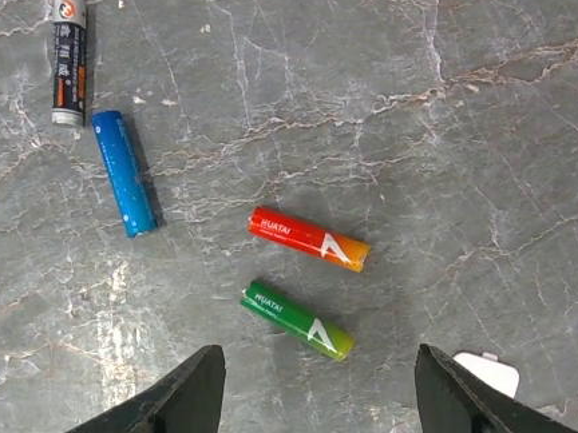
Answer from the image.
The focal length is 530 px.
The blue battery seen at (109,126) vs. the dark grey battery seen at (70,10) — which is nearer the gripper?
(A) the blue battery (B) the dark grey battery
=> A
